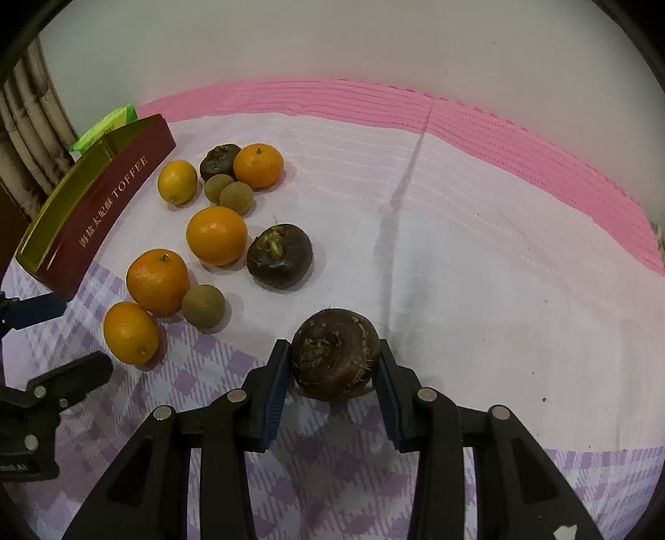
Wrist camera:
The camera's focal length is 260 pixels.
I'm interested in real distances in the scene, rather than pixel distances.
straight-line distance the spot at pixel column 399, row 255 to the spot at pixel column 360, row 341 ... 72 millimeters.
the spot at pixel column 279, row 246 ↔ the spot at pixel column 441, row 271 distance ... 96 millimeters.
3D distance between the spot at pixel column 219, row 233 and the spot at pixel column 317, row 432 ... 117 millimeters.
